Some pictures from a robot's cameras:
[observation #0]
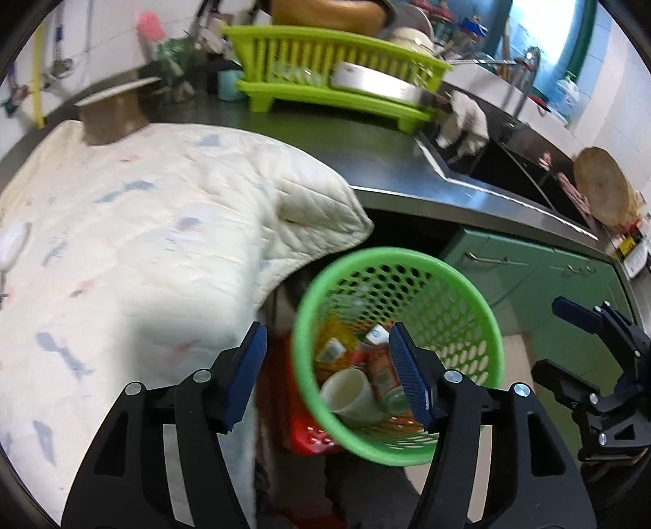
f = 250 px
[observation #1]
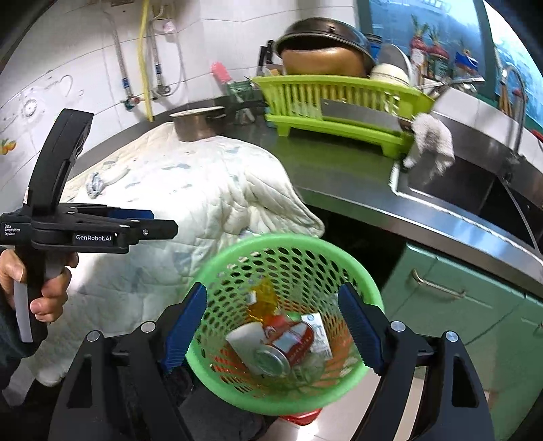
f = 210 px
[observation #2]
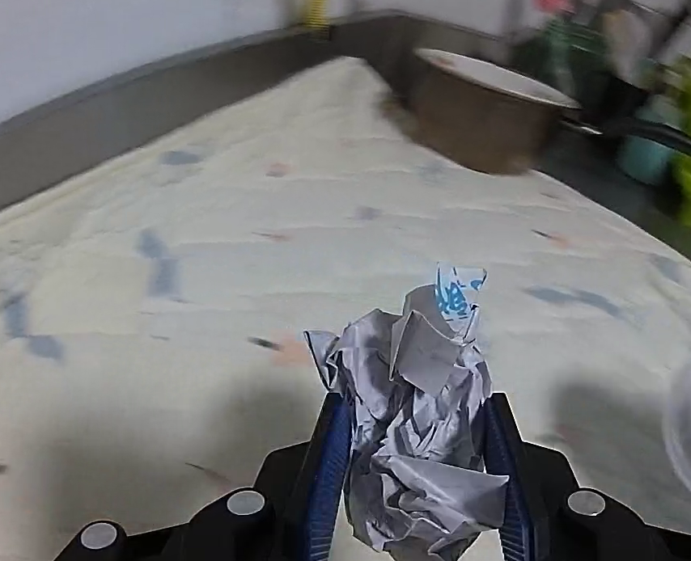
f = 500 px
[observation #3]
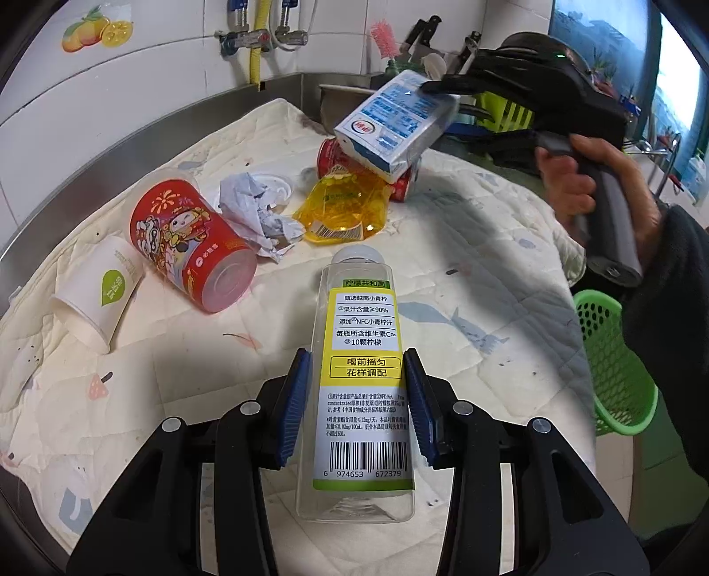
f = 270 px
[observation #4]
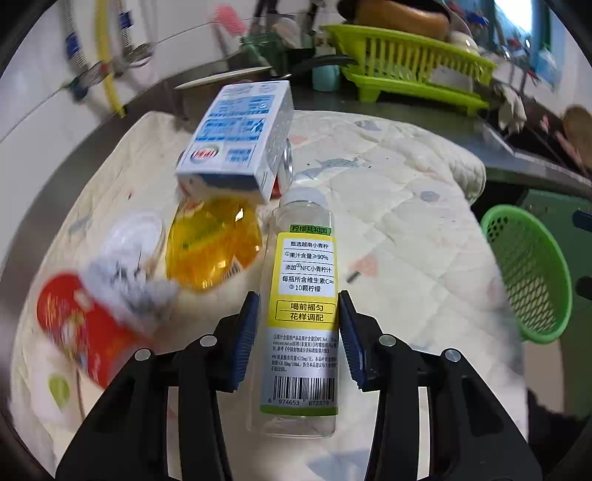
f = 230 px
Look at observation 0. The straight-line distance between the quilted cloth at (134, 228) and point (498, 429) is 11.6in.
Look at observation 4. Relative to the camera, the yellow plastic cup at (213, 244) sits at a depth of 6.3in.
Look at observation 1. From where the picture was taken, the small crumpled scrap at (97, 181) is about 16.2in away.
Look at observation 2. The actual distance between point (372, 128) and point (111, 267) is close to 13.5in.
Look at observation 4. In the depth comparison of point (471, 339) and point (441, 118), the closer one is point (471, 339).
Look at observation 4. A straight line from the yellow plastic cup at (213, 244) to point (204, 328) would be 2.6in long.
